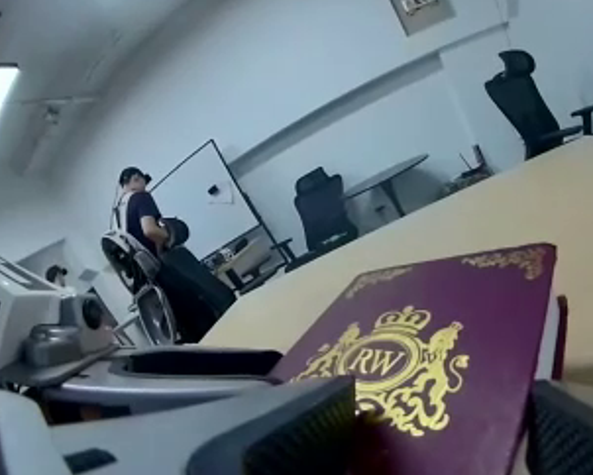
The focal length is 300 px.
Query: I'm trying to figure out if the spot at <582, 183> or the spot at <266, 293> is closer to the camera. Which?
Result: the spot at <582, 183>
Query: Who is nearer to the camera, the spot at <450, 191> or the spot at <377, 201>?
Result: the spot at <450, 191>
Query: how far is the spot at <266, 293> from the spot at <582, 183> in real life
Result: approximately 2.3 ft
